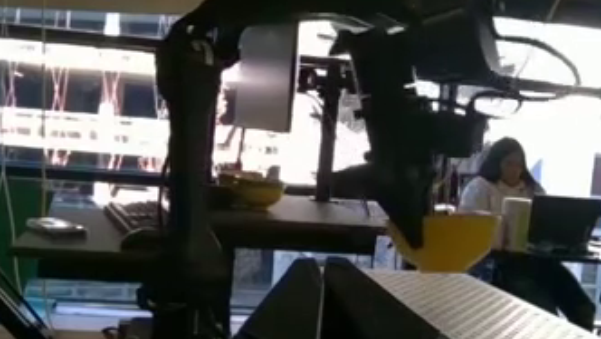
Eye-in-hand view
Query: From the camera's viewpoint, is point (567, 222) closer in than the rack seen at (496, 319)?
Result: no
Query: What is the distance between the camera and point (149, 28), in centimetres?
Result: The depth is 327 cm.
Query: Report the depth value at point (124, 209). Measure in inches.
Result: Looks like 61 in.
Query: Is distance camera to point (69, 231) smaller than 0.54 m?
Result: no
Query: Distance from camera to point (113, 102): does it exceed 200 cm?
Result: yes
